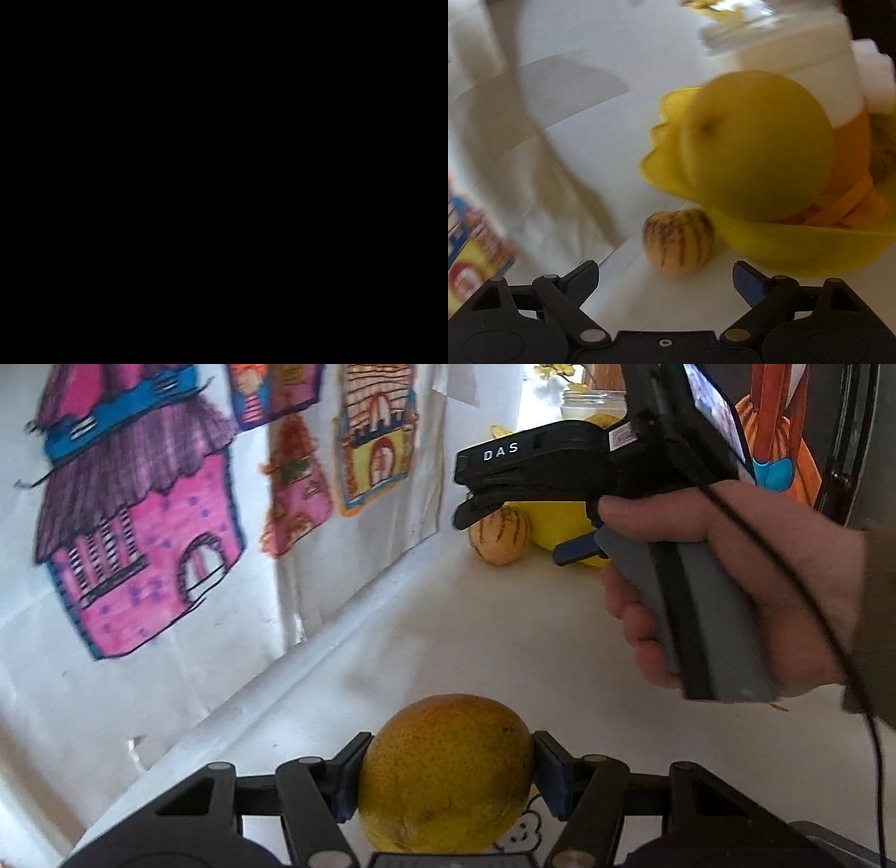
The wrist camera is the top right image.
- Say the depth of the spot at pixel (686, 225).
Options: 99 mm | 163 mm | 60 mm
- 163 mm
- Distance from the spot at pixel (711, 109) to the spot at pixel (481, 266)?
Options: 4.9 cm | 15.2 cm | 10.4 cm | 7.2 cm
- 15.2 cm
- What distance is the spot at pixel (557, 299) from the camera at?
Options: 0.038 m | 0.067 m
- 0.067 m
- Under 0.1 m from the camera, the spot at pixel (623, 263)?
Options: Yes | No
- No
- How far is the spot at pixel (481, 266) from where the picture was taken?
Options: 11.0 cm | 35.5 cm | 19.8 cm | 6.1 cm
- 11.0 cm
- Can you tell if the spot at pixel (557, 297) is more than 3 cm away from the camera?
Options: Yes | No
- Yes
